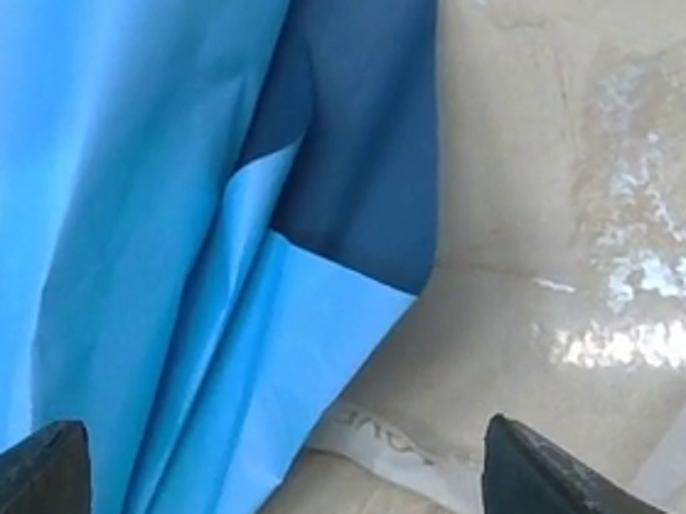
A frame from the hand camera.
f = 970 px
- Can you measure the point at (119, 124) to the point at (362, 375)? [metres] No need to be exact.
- 0.11 m
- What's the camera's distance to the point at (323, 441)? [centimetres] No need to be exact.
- 30 cm
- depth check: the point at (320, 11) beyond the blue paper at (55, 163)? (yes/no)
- Yes
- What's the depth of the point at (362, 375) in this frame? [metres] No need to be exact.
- 0.31 m
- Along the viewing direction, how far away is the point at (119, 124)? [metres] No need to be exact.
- 0.27 m
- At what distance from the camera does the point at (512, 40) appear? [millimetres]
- 316 mm
